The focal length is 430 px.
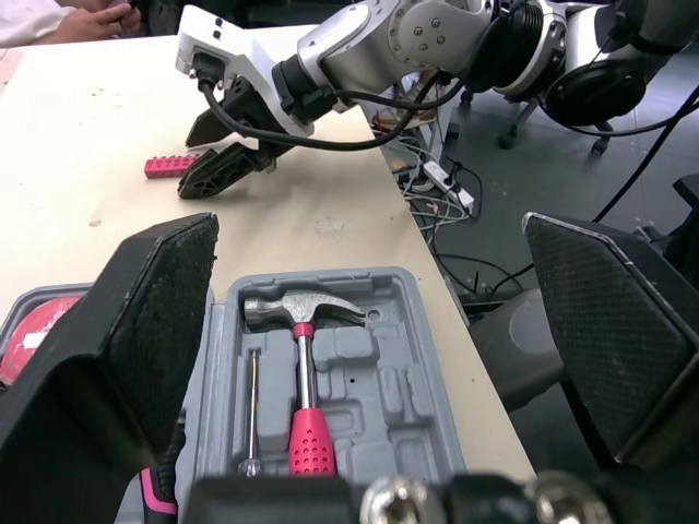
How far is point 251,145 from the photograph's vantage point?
13.27 inches

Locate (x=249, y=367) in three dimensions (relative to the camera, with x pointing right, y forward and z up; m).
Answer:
(-0.054, 0.234, -0.057)

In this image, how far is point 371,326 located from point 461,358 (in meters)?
0.059

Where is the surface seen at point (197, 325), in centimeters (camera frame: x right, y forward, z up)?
(-3.0, 8.5, -1.2)

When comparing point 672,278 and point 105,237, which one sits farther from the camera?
point 105,237

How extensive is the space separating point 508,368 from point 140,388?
45.2 cm

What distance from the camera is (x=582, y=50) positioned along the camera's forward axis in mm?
291

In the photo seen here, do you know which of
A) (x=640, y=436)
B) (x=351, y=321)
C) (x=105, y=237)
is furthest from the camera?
(x=105, y=237)

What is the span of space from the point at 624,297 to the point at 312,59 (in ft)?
0.901

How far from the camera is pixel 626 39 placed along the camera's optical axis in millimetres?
270

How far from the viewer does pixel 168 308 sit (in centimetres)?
7.0

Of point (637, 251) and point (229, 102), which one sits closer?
point (637, 251)

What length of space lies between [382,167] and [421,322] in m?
0.204

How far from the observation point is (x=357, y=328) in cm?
25.4

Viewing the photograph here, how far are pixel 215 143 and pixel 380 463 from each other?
0.309m

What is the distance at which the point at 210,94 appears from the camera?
291 mm

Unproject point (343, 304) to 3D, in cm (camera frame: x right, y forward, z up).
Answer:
(-0.3, 26.0, -2.5)

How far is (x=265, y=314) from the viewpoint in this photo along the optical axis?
0.831ft

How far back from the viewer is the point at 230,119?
29.6cm

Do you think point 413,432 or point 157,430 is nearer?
point 157,430

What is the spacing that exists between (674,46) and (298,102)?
24.3 centimetres

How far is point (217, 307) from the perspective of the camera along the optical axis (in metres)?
0.255

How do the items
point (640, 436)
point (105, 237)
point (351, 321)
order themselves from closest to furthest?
point (640, 436) < point (351, 321) < point (105, 237)
